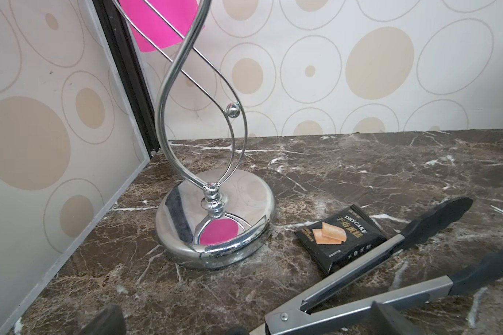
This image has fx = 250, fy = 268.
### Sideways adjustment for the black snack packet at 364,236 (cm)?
11.4 cm to the right

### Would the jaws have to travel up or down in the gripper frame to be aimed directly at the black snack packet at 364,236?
down

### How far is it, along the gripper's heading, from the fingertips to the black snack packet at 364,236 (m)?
~0.124 m

